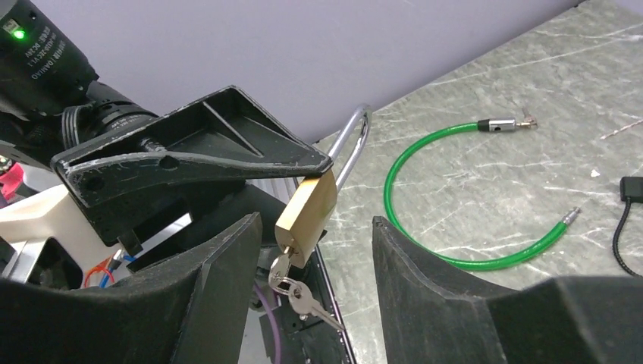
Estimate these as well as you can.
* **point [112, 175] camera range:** 153 millimetres
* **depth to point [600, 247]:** 431 millimetres
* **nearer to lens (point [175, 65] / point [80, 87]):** Point [80, 87]
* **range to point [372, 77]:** 682 millimetres
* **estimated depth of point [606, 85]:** 546 millimetres
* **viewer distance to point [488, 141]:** 573 millimetres
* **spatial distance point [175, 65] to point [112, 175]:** 459 millimetres
